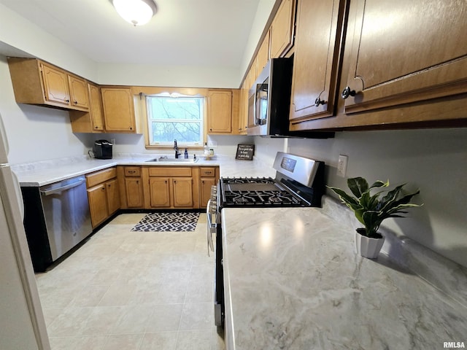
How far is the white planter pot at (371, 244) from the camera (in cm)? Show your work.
Opposite edges: (355, 242), (384, 242)
Real span: about 10.1 cm
Span in the image = 384 - 355 = 29 px
Focal length: about 190 px
Distance = focal length * real span / span in the image = 190 * 10.1 / 29 = 66.2 cm
